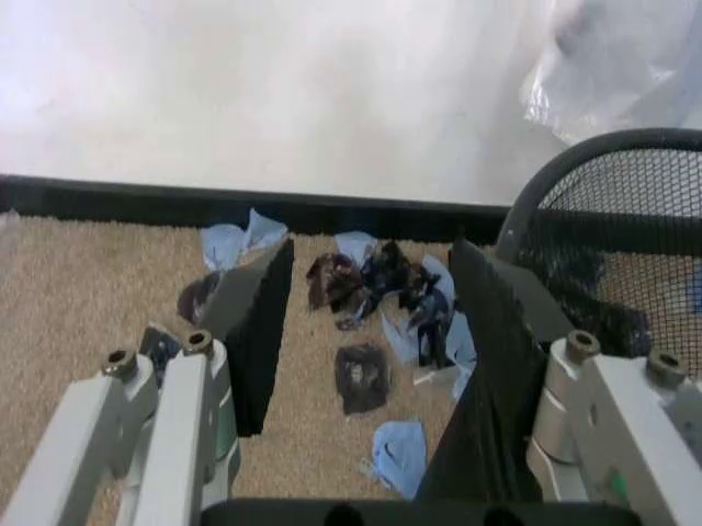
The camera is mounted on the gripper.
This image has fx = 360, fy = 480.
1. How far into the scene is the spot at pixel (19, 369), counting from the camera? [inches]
roughly 14.5 inches
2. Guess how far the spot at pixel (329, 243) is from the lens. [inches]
roughly 18.3 inches
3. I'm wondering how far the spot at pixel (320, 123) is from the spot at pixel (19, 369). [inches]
roughly 14.6 inches
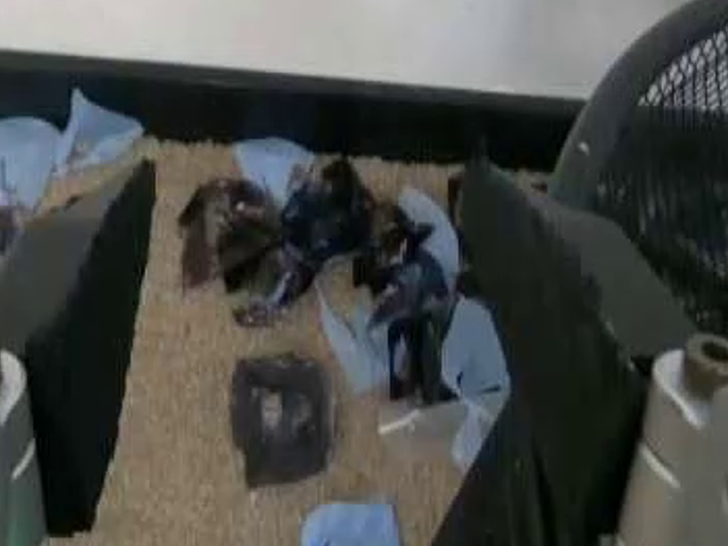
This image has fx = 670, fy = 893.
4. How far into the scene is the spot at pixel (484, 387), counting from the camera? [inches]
roughly 15.6 inches
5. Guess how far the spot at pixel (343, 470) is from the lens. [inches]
roughly 15.0 inches
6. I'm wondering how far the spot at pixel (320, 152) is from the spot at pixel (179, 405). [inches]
roughly 6.5 inches
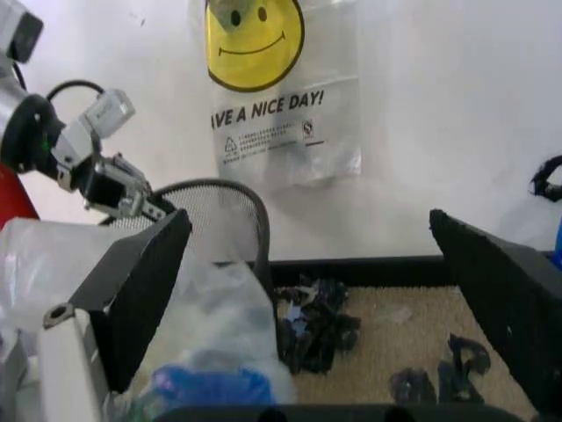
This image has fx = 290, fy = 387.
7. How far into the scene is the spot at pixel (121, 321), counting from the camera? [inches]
roughly 2.9 inches
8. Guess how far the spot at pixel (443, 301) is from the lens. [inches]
roughly 19.9 inches
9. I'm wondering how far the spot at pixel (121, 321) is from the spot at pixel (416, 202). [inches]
roughly 19.8 inches
